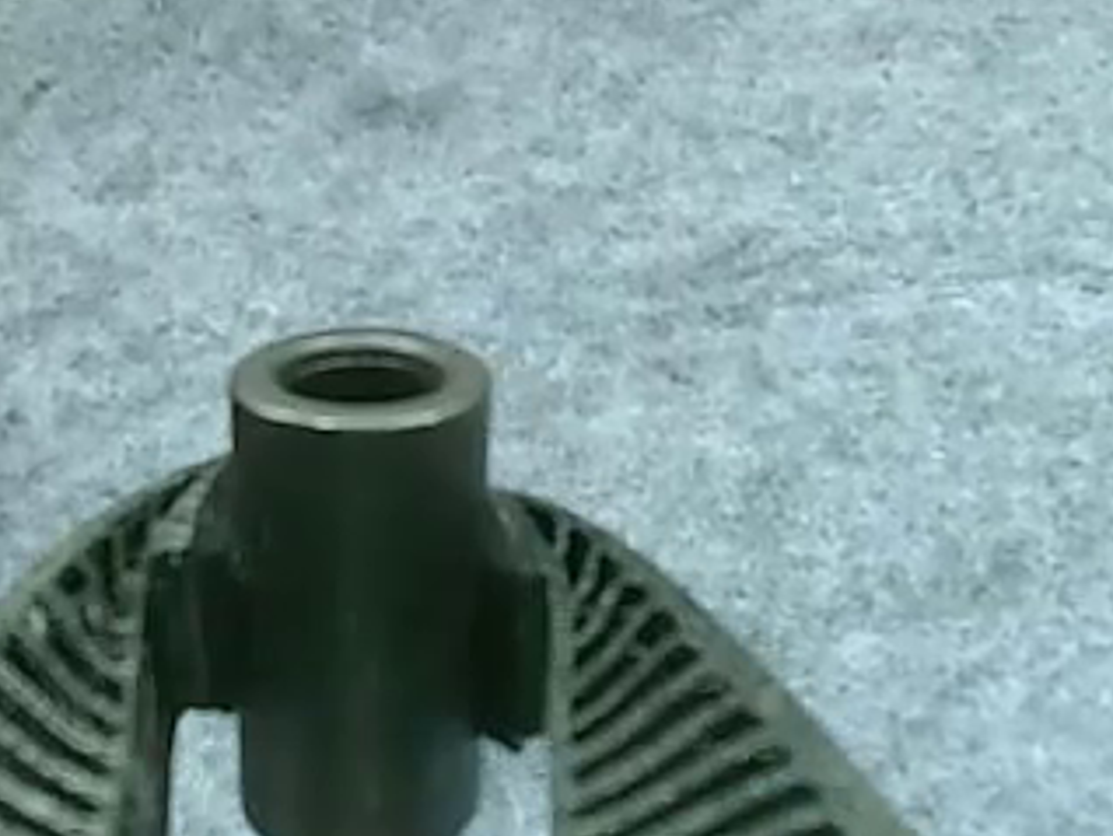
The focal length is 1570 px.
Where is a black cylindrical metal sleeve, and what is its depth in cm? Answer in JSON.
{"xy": [355, 491], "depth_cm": 10.9}
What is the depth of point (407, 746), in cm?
11.4
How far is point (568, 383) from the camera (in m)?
0.206
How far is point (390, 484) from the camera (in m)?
0.109
